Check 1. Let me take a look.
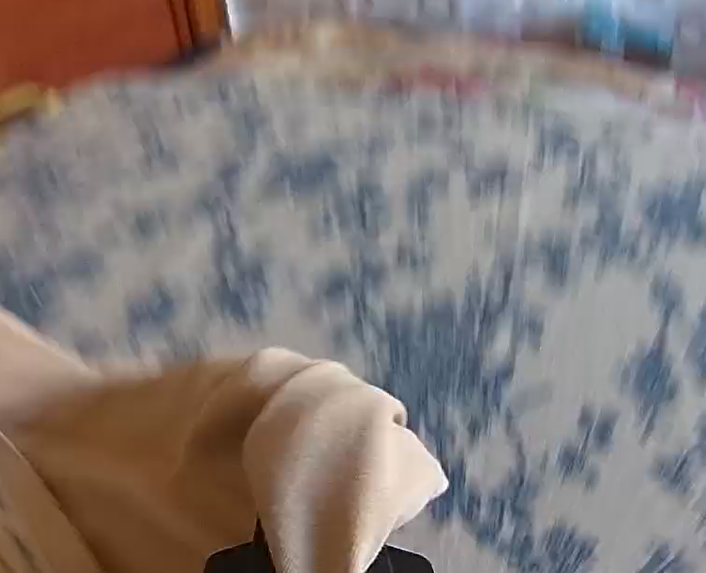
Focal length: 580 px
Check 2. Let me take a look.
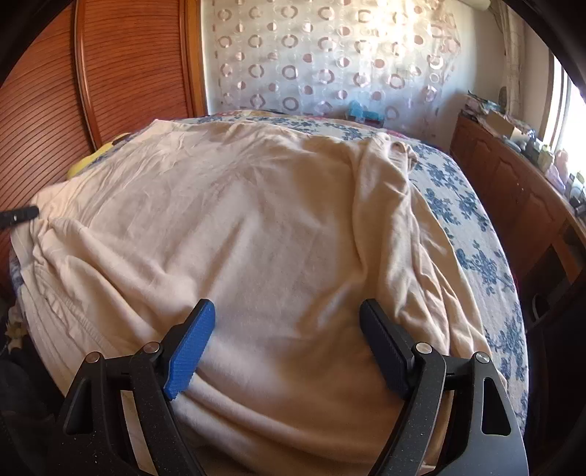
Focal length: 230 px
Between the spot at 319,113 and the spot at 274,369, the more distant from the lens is the spot at 319,113.
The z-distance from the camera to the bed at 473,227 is 17.3 centimetres.
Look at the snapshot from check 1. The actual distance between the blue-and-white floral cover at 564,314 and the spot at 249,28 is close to 242.2 centimetres.
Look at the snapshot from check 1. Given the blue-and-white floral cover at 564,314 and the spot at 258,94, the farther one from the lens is the spot at 258,94.
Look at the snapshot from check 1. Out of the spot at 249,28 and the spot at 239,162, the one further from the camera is the spot at 249,28.
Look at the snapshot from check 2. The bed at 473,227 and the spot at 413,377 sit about 19.7 centimetres from each other.
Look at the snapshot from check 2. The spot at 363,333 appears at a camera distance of 10.0 centimetres.
